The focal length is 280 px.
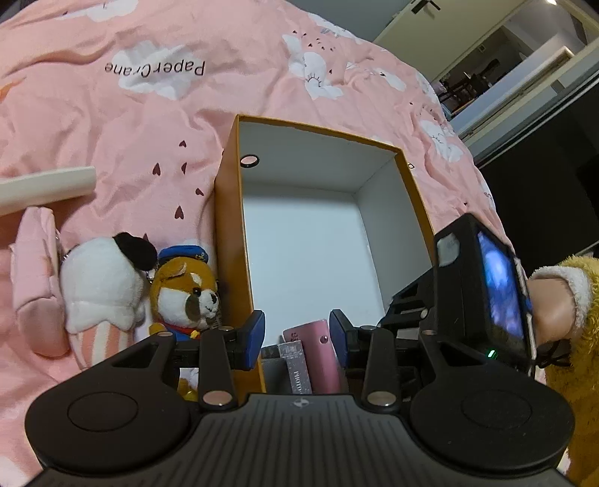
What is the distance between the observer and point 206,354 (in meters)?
0.080

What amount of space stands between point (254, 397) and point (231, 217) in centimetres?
17.6

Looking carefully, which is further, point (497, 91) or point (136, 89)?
point (497, 91)

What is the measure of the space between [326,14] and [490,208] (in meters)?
1.551

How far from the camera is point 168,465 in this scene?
36 millimetres

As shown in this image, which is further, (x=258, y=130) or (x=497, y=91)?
(x=497, y=91)

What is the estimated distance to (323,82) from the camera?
533mm

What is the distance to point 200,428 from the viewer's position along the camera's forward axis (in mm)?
48

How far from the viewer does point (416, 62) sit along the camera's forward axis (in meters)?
1.605

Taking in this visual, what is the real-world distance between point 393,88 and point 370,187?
0.590 metres

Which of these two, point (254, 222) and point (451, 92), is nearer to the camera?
point (254, 222)

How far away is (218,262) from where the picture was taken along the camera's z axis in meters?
0.262

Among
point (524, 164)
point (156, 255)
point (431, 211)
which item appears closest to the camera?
point (156, 255)

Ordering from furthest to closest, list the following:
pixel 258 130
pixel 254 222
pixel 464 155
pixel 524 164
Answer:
pixel 524 164 > pixel 464 155 > pixel 254 222 > pixel 258 130

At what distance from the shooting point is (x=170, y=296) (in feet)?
0.638

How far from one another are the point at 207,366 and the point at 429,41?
2.215m

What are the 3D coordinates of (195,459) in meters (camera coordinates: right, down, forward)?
(-0.020, 0.040, 0.039)

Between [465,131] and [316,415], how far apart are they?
2978mm

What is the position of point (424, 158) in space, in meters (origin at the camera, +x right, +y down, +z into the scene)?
(0.297, -0.211, 0.600)

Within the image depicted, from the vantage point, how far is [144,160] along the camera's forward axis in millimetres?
269

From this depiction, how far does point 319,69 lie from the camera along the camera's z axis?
1.684 feet

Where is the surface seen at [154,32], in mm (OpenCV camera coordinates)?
(-230, -339, 298)

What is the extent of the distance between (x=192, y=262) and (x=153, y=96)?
28.6 cm
